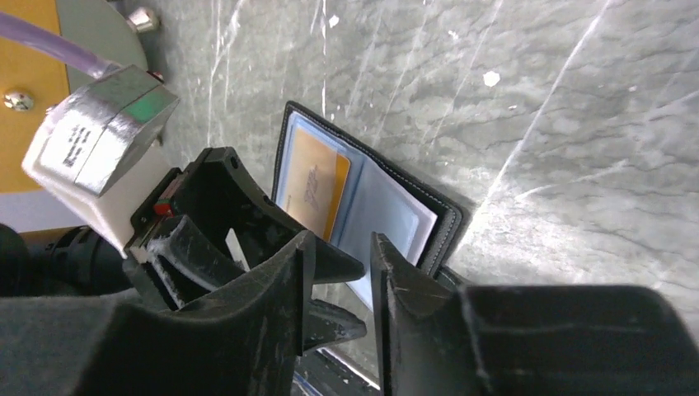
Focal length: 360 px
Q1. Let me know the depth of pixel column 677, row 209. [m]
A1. 0.133 meters

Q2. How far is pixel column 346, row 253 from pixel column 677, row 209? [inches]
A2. 6.7 inches

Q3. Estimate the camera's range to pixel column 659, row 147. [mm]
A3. 133 millimeters

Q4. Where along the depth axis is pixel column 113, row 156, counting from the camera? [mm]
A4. 135 millimeters

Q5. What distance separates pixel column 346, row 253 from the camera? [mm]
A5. 242 millimeters

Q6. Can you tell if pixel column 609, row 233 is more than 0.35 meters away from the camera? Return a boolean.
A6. false

